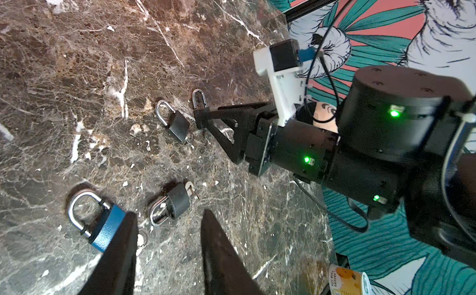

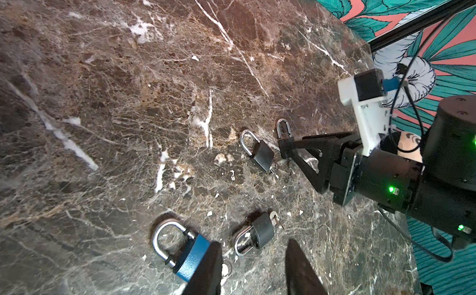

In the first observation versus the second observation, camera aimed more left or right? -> Right
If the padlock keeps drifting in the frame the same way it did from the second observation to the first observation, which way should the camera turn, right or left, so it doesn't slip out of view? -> Left
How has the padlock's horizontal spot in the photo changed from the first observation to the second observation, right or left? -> Right
